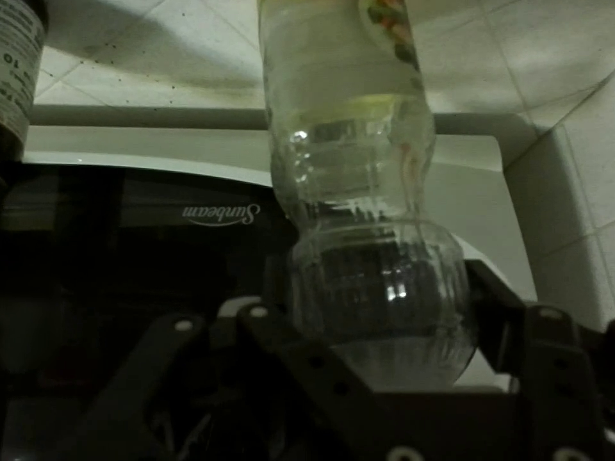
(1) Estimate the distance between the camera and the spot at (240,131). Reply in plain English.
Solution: Measured from the camera, the spot at (240,131) is 30.2 centimeters away.
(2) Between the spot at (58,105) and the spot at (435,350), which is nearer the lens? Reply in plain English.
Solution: Measured from the camera, the closer of the spot at (435,350) and the spot at (58,105) is the spot at (435,350).
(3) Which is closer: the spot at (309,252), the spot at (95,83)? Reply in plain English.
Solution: In the depth comparison of the spot at (309,252) and the spot at (95,83), the closer one is the spot at (309,252).
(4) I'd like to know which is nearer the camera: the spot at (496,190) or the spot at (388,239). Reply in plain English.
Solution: For the spot at (496,190) versus the spot at (388,239), closer to the camera is the spot at (388,239).
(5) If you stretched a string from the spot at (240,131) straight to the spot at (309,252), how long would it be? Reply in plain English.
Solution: The vector from the spot at (240,131) to the spot at (309,252) has a length of 17.8 centimeters.
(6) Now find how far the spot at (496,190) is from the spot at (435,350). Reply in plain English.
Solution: The spot at (435,350) and the spot at (496,190) are 21.1 centimeters apart.
